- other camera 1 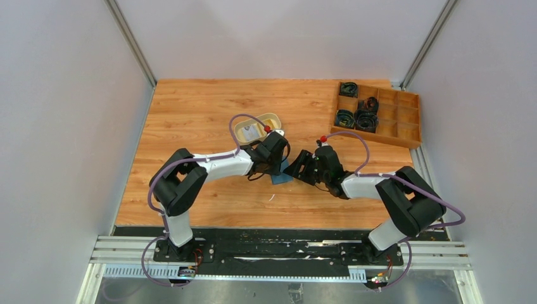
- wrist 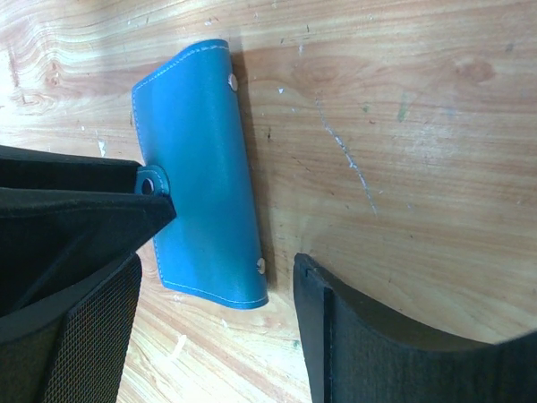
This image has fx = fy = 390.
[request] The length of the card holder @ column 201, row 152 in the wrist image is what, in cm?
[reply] Looks like 10.3cm.
